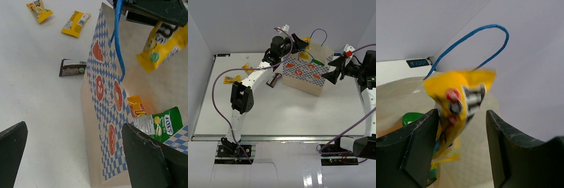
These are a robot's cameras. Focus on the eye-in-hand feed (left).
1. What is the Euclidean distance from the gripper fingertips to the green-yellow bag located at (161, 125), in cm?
31.8
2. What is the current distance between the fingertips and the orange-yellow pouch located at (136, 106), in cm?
36.3
